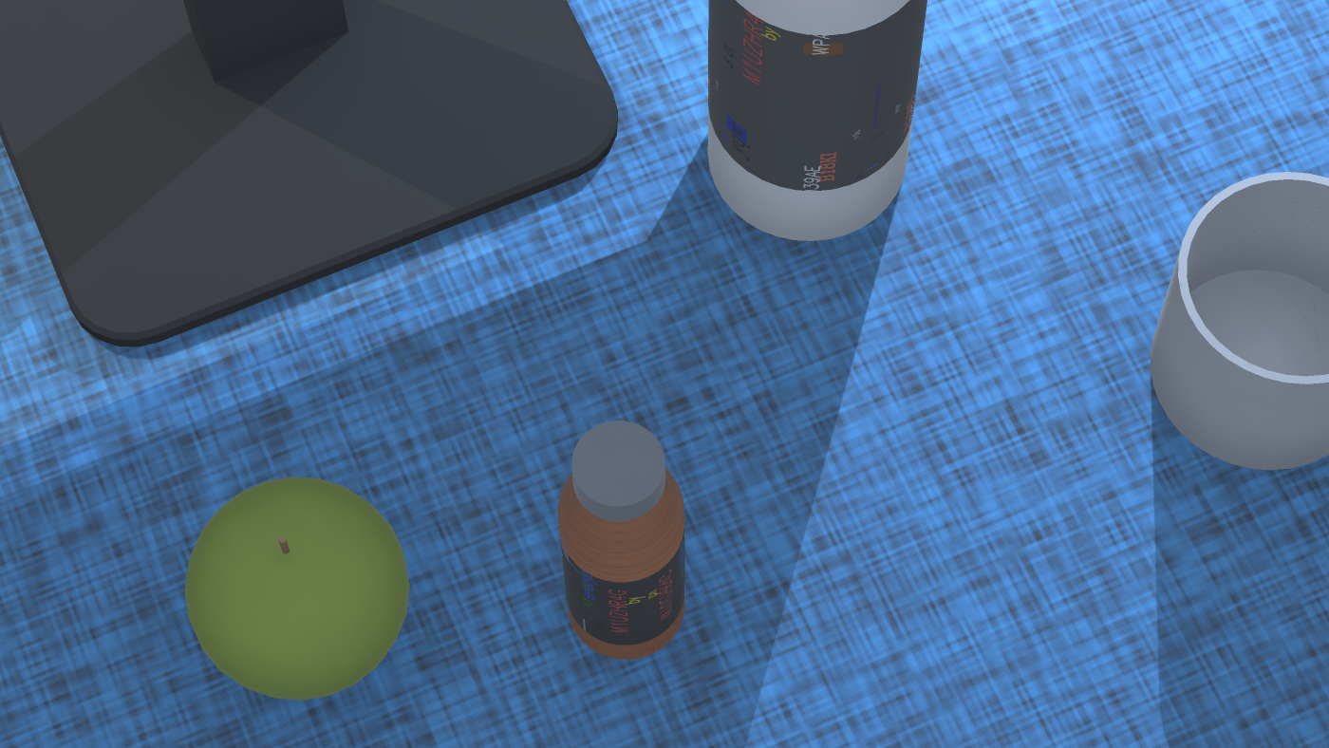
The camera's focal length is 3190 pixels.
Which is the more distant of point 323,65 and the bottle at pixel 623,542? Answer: point 323,65
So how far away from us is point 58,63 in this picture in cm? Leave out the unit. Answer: 122.3
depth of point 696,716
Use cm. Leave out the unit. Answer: 112.1
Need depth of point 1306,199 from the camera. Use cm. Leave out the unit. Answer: 113.5
